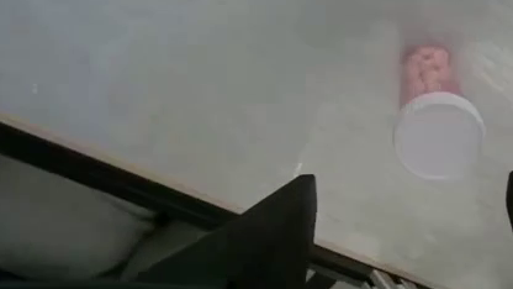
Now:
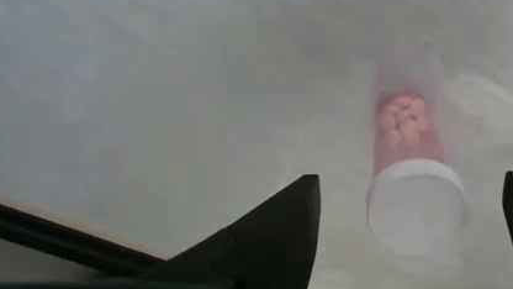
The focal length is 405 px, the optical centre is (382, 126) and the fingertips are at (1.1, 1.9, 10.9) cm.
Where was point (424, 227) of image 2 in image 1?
[446, 152]
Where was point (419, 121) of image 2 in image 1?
[442, 71]
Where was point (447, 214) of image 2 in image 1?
[466, 141]
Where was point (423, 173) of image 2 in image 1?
[444, 103]
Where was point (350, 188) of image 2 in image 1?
[376, 134]
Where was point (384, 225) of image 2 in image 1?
[408, 150]
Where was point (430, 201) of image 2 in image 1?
[451, 131]
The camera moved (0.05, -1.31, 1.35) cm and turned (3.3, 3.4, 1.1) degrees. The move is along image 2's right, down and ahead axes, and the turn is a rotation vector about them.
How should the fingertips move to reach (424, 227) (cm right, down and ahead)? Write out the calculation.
In image 1: (446, 152)
Lens distortion: small
Corrected for the turn = (446, 152) rotated by (-3.3, -3.4, -1.1) degrees = (423, 174)
Parallax in y = 174 - 227 = -53 px
Pixels from centre = 174 - 126 = 48 px
Depth = (focal length * move down - pixels from centre * move ahead) / parallax = (405 * (-1.31) - 48 * 1.35) / (-53) = (-530.55 - 64.8) / (-53) = -595.35 / (-53) = 11.2 cm
Right of the camera = (x - centre x) * depth / focal length = (424 - 382) * 11.2 / 405 = 1.2 cm
Down from the camera = (y - centre y) * depth / focal length = (227 - 126) * 11.2 / 405 = 2.8 cm
From the fingertips = (right, down, depth) - fingertips = (1.2, 2.8, 11.2) - (1.1, 1.9, 10.9) = (0.1, 0.9, 0.3) cm
Between the fingers? yes
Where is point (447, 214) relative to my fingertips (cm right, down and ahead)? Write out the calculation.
In image 1: (466, 141)
Lens distortion: small
Corrected for the turn = (466, 141) rotated by (-3.3, -3.4, -1.1) degrees = (442, 163)
Parallax in y = 163 - 214 = -51 px
Pixels from centre = 163 - 126 = 37 px
Depth = (focal length * move down - pixels from centre * move ahead) / parallax = (405 * (-1.31) - 37 * 1.35) / (-51) = (-530.55 - 49.95) / (-51) = -580.5 / (-51) = 11.4 cm
Right of the camera = (x - centre x) * depth / focal length = (447 - 382) * 11.4 / 405 = 1.8 cm
Down from the camera = (y - centre y) * depth / focal length = (214 - 126) * 11.4 / 405 = 2.5 cm
From the fingertips = (right, down, depth) - fingertips = (1.8, 2.5, 11.4) - (1.1, 1.9, 10.9) = (0.7, 0.6, 0.5) cm
Between the fingers? yes
